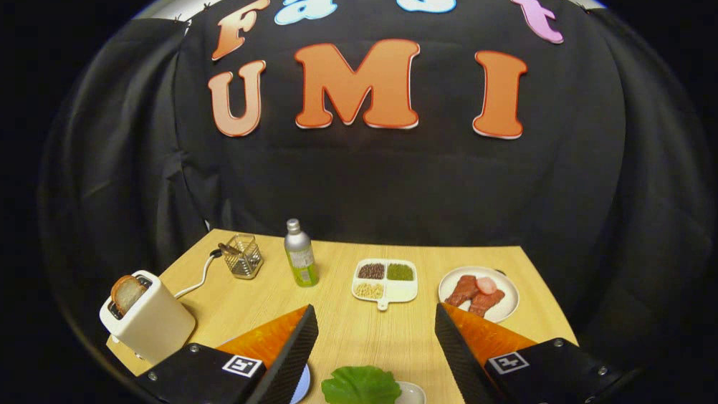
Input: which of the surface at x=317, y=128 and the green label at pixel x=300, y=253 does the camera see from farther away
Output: the surface at x=317, y=128
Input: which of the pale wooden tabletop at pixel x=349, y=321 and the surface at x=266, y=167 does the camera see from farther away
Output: the surface at x=266, y=167
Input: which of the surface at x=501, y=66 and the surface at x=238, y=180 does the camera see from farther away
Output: the surface at x=238, y=180
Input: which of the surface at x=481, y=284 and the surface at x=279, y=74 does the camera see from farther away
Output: the surface at x=279, y=74
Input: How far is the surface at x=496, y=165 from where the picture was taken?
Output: 576 millimetres
